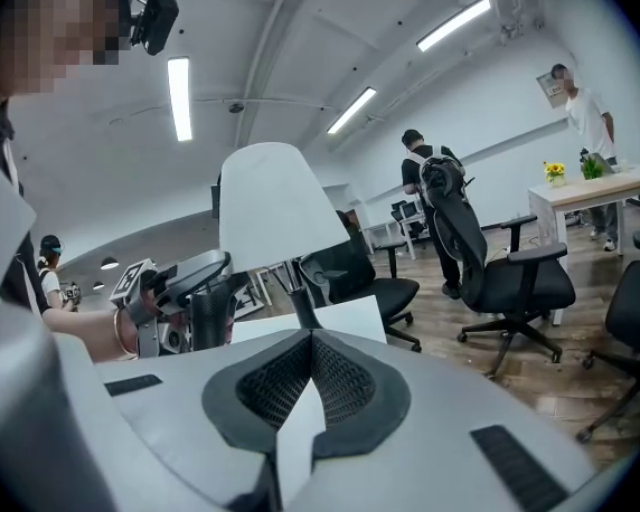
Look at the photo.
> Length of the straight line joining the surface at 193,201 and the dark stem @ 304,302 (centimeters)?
roughly 371.5 centimeters
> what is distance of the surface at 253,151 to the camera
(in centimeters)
Depth: 19.9 centimeters.
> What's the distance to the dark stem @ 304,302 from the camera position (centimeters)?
The dark stem @ 304,302 sits about 28.7 centimeters away.
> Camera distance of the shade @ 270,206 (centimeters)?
19.2 centimeters from the camera.
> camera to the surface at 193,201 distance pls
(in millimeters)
That's 2781 millimeters.
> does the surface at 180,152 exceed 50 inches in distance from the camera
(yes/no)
Yes.
